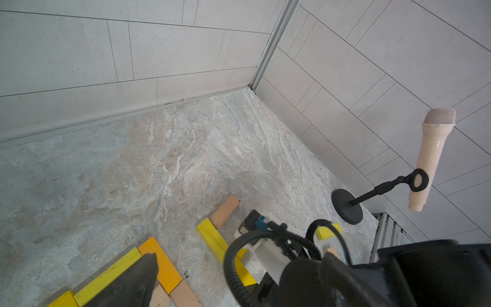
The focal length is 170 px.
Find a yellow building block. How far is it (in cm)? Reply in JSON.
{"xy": [169, 278], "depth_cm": 28.9}
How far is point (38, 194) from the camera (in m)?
0.293
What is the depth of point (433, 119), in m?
0.382
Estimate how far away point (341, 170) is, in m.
0.709
